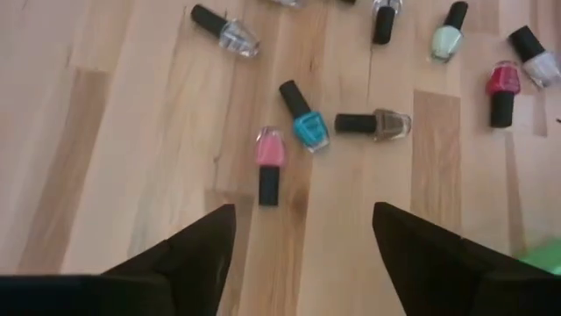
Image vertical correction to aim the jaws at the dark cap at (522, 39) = Up.
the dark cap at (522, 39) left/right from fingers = 22.3 cm to the right.
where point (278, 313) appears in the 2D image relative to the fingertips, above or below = Below.
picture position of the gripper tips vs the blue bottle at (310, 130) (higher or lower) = Lower.
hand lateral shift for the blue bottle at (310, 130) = 1.2 cm to the right.
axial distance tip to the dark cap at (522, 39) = 20.2 cm.
